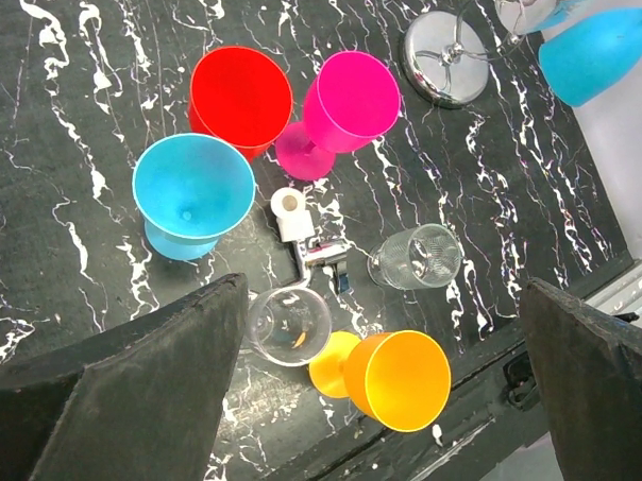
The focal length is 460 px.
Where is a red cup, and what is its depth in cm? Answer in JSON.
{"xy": [242, 103], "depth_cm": 42.1}
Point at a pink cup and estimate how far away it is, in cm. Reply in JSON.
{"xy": [352, 103], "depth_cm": 47.7}
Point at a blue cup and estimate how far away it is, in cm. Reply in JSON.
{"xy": [192, 178], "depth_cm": 39.8}
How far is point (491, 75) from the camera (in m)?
0.724
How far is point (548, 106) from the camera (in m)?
0.773
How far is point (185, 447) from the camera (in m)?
0.105
